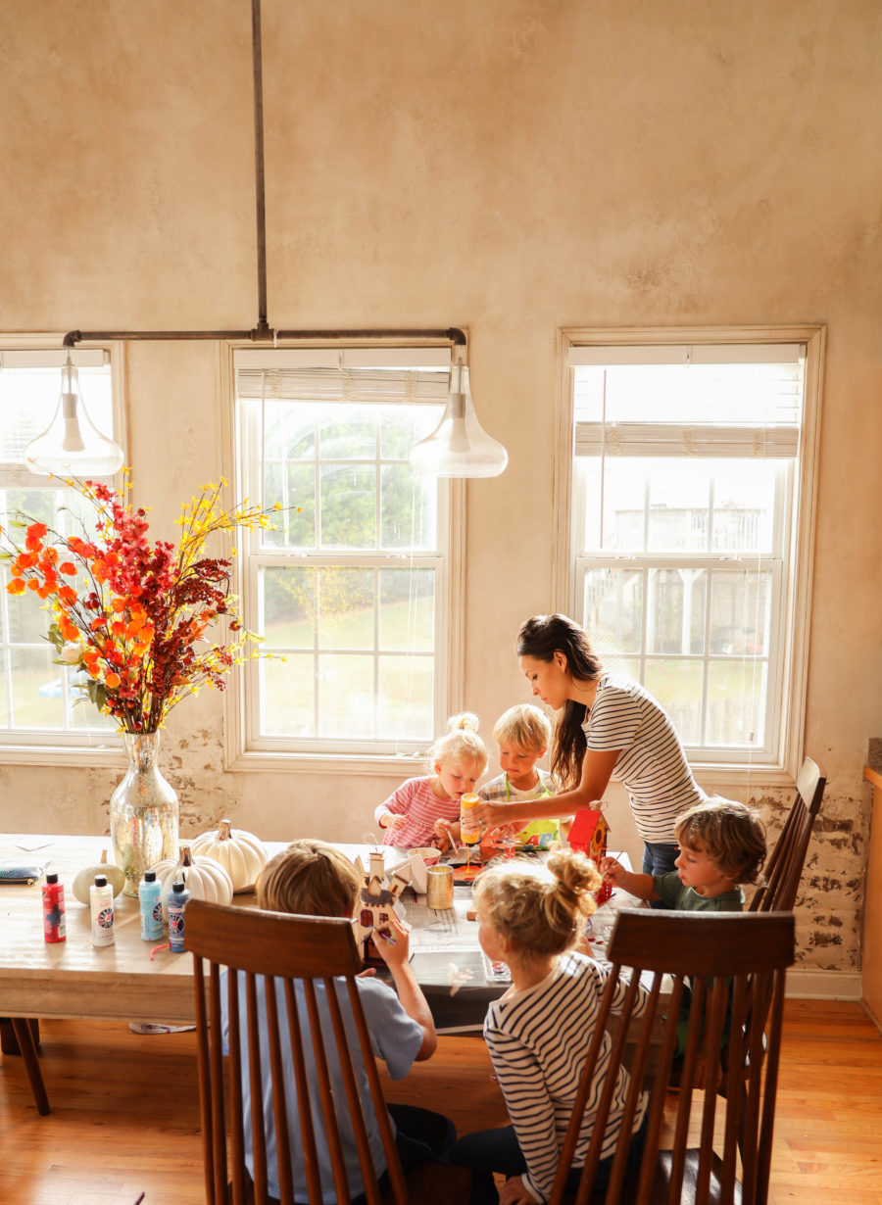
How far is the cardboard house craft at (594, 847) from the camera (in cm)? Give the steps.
Edge pixels: (592, 802), (598, 905)
Physical span ≈ 25.9 cm
Span in pixels = √((598 - 592)² + (905 - 802)²) = 103 px
Focal length ≈ 880 px
Depth = focal length · physical span / span in pixels = 880 · 25.9 / 103 = 221.3 cm
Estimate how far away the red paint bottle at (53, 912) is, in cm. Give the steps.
Edge pixels: (51, 873), (56, 942)
Physical span ≈ 16.3 cm
Span in pixels = √((56 - 51)² + (942 - 873)²) = 69 px
Depth = focal length · physical span / span in pixels = 880 · 16.3 / 69 = 207.9 cm
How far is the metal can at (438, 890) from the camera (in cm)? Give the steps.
Edge pixels: (439, 864), (439, 910)
Physical span ≈ 11.7 cm
Span in pixels = 910 - 864 = 46 px
Depth = focal length · physical span / span in pixels = 880 · 11.7 / 46 = 223.8 cm
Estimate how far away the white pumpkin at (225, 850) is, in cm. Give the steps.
Edge pixels: (196, 837), (253, 888)
Physical span ≈ 19.9 cm
Span in pixels = √((253 - 196)² + (888 - 837)²) = 76 px
Depth = focal length · physical span / span in pixels = 880 · 19.9 / 76 = 230.4 cm
